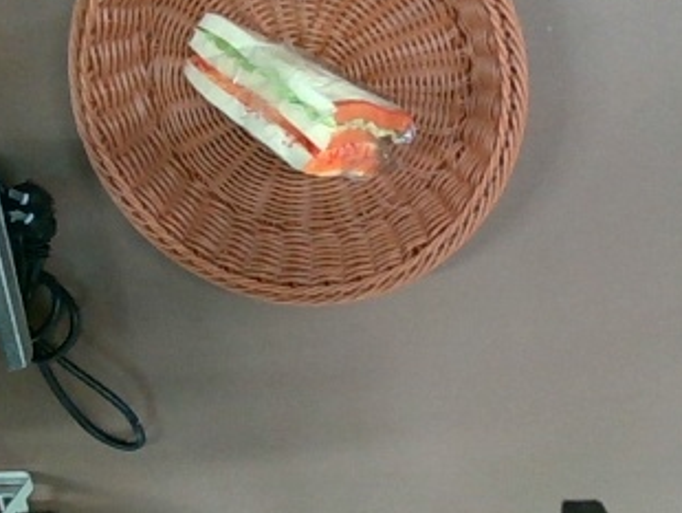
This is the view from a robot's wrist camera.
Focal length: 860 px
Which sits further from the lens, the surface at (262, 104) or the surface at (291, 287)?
The surface at (291, 287) is further.
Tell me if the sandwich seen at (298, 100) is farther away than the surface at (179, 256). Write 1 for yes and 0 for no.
0
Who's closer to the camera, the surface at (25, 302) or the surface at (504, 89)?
the surface at (504, 89)
